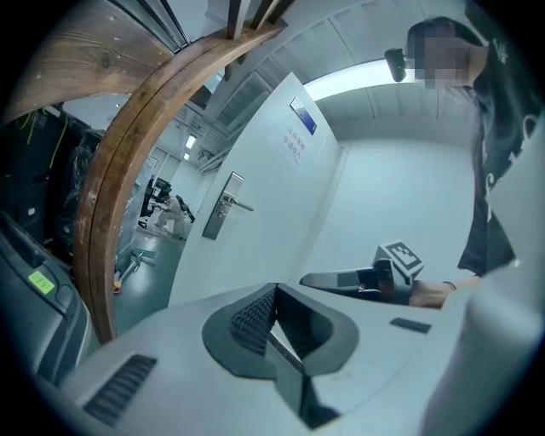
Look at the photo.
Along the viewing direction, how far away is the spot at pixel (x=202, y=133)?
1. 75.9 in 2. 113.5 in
2. 113.5 in
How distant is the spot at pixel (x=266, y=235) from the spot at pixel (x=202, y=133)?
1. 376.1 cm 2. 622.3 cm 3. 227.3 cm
1. 376.1 cm
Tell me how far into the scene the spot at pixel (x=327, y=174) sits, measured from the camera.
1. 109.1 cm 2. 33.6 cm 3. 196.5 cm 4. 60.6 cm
1. 109.1 cm
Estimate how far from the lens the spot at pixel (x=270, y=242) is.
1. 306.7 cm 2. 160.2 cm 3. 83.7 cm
3. 83.7 cm
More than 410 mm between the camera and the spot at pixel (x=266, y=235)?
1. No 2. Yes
2. Yes
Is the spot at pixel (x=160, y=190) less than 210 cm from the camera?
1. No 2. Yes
1. No
